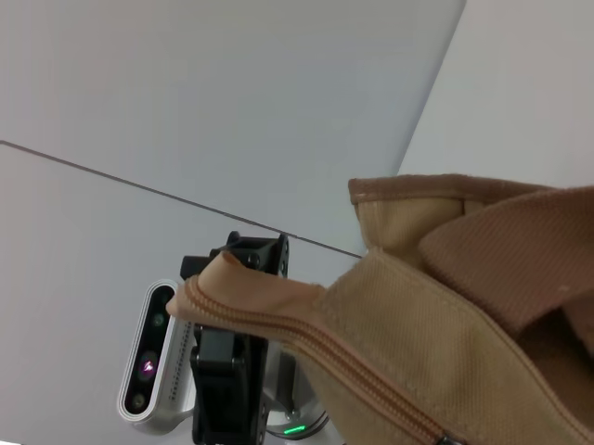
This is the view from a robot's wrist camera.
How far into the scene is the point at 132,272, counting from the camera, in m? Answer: 0.726m
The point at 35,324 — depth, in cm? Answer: 71.1cm
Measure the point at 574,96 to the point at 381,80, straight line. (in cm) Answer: 29.1cm
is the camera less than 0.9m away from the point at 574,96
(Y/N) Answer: Y
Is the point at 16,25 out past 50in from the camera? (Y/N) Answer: N
